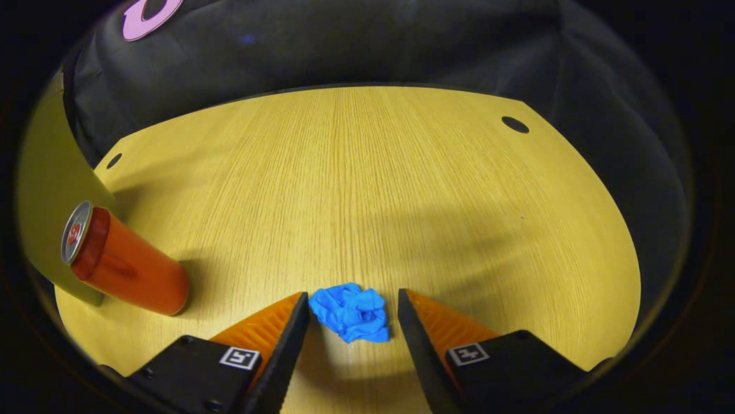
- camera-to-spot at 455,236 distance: 0.173 m
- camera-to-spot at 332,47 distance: 0.372 m
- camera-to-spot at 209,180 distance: 0.208 m
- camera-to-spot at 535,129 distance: 0.302 m
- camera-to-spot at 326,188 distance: 0.201 m
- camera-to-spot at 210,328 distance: 0.116 m
